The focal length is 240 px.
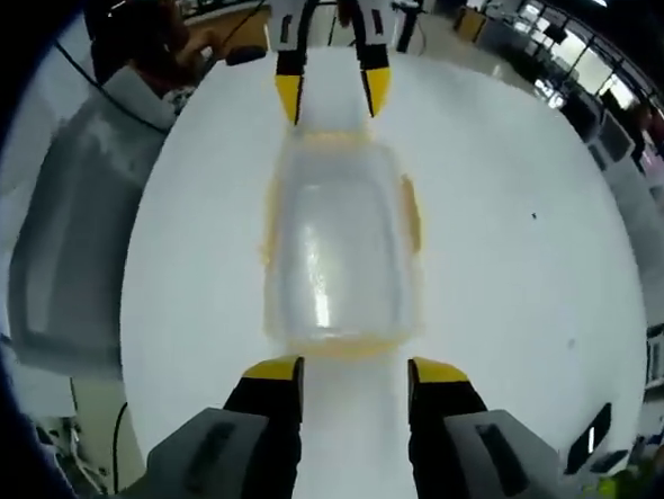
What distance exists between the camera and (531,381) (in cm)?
18.1

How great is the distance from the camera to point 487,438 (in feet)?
0.12

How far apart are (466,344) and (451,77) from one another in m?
0.57

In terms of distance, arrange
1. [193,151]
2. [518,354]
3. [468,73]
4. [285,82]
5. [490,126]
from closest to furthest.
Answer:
[285,82] → [518,354] → [193,151] → [490,126] → [468,73]

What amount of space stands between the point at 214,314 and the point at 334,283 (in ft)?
0.41

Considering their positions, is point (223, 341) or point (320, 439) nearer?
point (320, 439)

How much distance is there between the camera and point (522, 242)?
25.0 centimetres

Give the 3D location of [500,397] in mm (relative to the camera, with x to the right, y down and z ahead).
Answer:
(184, 166, 178)

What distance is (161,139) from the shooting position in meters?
0.32

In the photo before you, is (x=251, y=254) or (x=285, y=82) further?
(x=251, y=254)

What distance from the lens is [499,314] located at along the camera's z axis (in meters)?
0.21

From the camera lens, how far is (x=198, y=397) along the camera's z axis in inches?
7.02

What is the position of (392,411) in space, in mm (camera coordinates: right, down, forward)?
(53, 152, 181)

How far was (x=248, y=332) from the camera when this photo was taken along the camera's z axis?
20.7cm

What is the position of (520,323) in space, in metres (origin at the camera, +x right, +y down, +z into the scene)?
(0.224, 0.089, 0.210)

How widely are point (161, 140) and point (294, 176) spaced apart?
299 millimetres

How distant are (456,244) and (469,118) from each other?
28.2 centimetres

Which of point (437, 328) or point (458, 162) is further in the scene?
point (458, 162)

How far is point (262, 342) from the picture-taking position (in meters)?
0.20

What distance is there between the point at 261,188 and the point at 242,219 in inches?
1.70

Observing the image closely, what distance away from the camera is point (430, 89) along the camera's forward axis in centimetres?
36.8

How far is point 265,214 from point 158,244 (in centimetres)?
14.5

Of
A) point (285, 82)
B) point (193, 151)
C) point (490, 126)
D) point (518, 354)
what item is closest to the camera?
point (285, 82)
